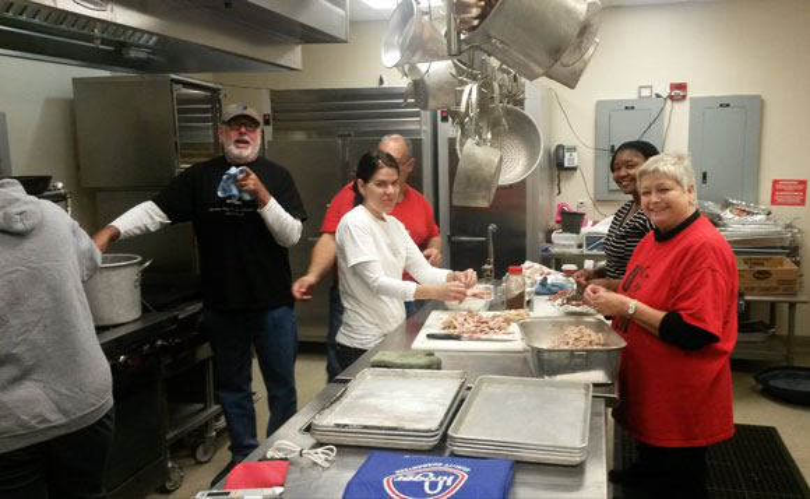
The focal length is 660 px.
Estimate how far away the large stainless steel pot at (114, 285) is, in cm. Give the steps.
Edge pixels: (118, 253), (118, 325)
Real size ≈ 27.9 cm
Apparent size = 325 - 253 = 72 px
Depth = focal length × real size / apparent size = 660 × 27.9 / 72 = 255.8 cm
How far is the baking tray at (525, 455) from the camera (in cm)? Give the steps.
Edge pixels: (447, 450), (584, 460)
Real size ≈ 27.0 cm
Apparent size = √((584 - 447)² + (460 - 450)²) = 137 px
Depth = focal length × real size / apparent size = 660 × 27.0 / 137 = 130.1 cm
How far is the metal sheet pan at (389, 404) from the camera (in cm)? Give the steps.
Edge pixels: (312, 429), (463, 373)
Real size ≈ 37.9 cm
Apparent size = √((463 - 312)² + (429 - 373)²) = 161 px
Depth = focal length × real size / apparent size = 660 × 37.9 / 161 = 155.4 cm
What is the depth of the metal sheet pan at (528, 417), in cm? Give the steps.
Edge pixels: (455, 416), (589, 424)
Real size ≈ 29.9 cm
Apparent size = √((589 - 455)² + (424 - 416)²) = 134 px
Depth = focal length × real size / apparent size = 660 × 29.9 / 134 = 147.3 cm
